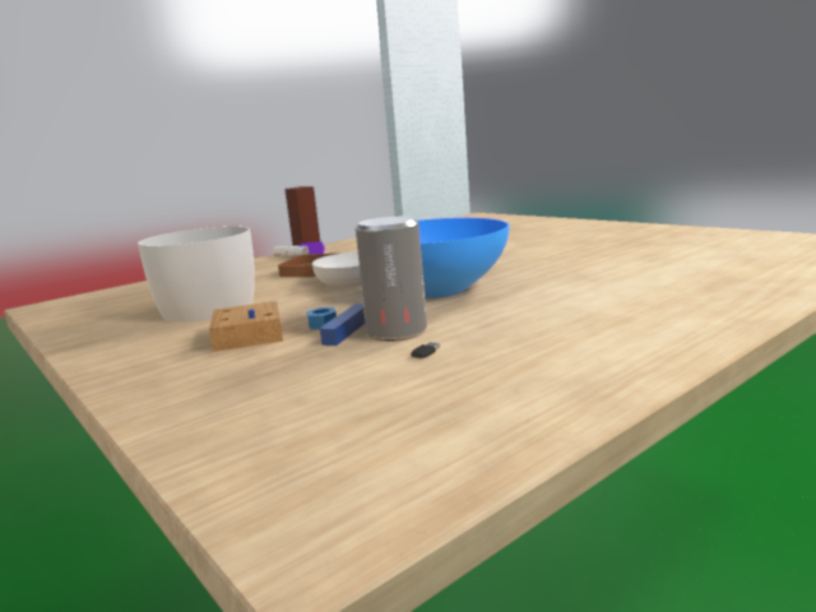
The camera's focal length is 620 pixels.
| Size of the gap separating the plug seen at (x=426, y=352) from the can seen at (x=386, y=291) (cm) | 3.3 centimeters |
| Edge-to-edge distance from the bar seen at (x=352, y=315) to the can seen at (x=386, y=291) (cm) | 1.7 centimeters |
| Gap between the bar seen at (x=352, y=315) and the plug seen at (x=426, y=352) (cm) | 9.2 centimeters |
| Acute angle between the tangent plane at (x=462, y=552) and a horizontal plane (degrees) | 90 deg |
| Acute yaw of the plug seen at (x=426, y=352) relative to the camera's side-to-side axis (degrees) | 54 deg |
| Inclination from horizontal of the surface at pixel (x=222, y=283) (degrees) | 84 deg |
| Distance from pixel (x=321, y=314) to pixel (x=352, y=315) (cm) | 4.4 centimeters |
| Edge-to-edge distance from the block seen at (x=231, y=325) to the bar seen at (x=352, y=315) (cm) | 5.2 centimeters |
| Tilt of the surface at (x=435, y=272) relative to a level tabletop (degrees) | 56 deg |
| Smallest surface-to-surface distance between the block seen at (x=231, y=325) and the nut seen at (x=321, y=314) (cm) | 3.2 centimeters |
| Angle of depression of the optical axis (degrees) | 16 deg |
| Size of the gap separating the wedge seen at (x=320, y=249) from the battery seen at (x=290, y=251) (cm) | 0.8 centimeters |
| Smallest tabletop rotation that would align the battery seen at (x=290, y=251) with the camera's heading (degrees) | 57 deg |
